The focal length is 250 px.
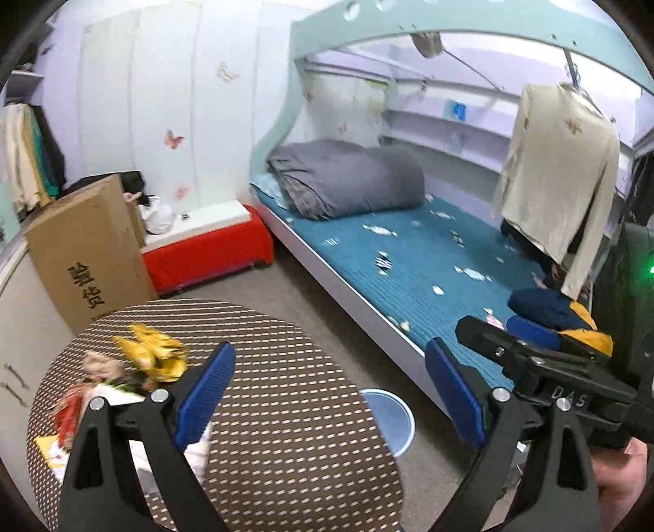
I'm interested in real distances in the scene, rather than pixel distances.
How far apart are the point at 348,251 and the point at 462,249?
60.0 cm

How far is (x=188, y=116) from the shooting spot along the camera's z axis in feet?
3.642

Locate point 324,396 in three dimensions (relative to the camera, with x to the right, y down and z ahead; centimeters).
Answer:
(-0.5, 14.6, 27.4)

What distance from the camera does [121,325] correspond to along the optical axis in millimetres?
316

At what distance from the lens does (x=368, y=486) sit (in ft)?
0.604

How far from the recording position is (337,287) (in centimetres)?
99.8

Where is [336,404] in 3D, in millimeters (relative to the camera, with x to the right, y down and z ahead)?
(9, 153, 265)

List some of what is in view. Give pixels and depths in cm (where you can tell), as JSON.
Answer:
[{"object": "box", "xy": [86, 246]}, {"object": "wrappers", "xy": [151, 356], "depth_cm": 22.8}, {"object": "red bench", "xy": [212, 250], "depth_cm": 132.9}]

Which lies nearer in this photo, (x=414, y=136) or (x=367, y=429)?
(x=367, y=429)

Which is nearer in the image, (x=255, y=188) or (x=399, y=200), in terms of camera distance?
(x=399, y=200)

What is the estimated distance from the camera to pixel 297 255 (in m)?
1.266

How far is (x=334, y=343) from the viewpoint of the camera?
1.193 metres

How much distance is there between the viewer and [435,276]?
3.104 feet

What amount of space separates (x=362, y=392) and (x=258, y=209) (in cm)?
132.8

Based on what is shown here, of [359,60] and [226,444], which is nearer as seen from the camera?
[226,444]

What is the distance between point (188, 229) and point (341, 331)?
1.004 meters

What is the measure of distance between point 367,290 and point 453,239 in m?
0.687

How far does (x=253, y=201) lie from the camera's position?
164.4 cm
